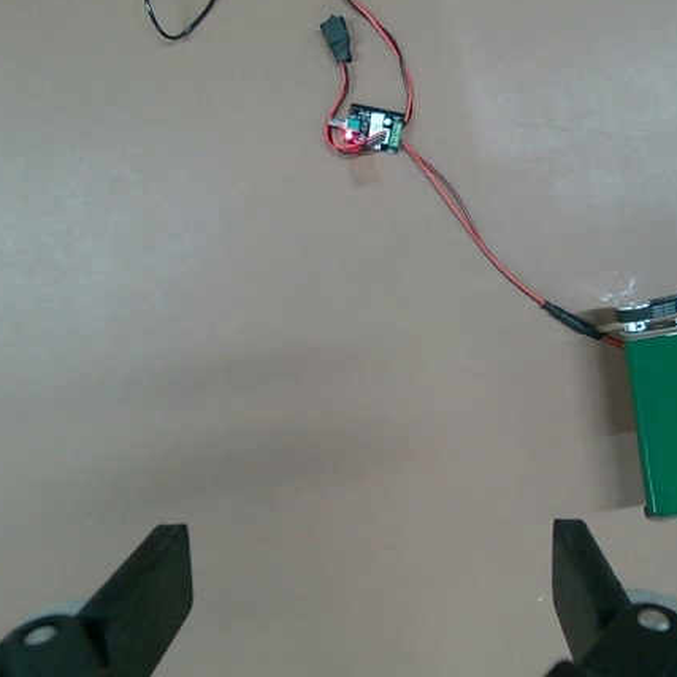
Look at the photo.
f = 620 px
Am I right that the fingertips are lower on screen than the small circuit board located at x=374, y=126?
Yes.
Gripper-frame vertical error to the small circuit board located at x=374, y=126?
The TCP, moving up or down in gripper coordinates to center on the small circuit board located at x=374, y=126, needs to go 18.2 centimeters up.
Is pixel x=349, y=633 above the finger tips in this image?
No.
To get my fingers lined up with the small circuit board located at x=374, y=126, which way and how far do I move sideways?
The lateral offset of the small circuit board located at x=374, y=126 from the gripper fingertips is 2.4 centimeters to the left.
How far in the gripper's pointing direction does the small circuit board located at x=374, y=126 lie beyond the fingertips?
For the fingertips to be even with the small circuit board located at x=374, y=126, the arm must advance 38.3 centimeters.
